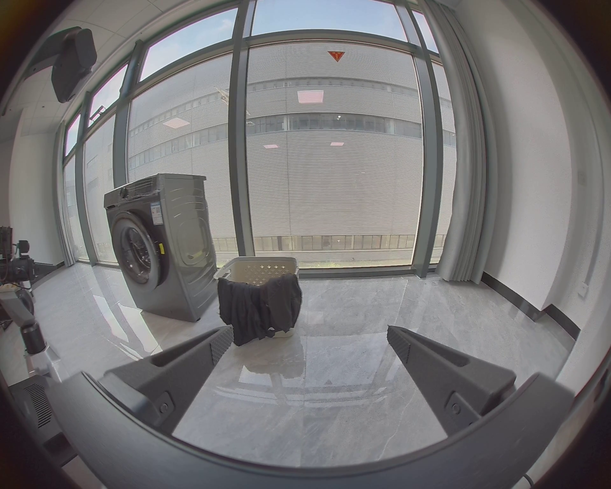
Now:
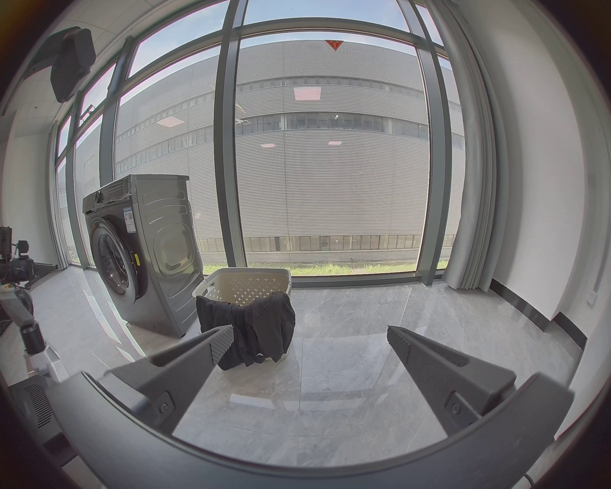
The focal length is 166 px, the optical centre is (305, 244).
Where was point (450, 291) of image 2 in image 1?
[442, 283]
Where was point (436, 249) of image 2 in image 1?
[429, 244]
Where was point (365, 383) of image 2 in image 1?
[363, 356]
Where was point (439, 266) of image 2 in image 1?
[432, 261]
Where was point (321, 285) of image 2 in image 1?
[323, 276]
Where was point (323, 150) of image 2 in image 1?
[325, 154]
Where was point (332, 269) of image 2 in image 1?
[334, 265]
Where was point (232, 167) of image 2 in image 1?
[243, 169]
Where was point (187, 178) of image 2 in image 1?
[203, 177]
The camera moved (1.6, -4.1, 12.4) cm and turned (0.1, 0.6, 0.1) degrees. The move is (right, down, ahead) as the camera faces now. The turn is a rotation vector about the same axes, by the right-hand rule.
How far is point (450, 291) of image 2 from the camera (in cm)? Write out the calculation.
Match in image 1: (442, 283)
Lens distortion: too large to triangulate
Depth ≈ 99.7 cm
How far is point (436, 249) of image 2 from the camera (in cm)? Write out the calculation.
Match in image 1: (429, 244)
Lens distortion: too large to triangulate
Depth ≈ 101.6 cm
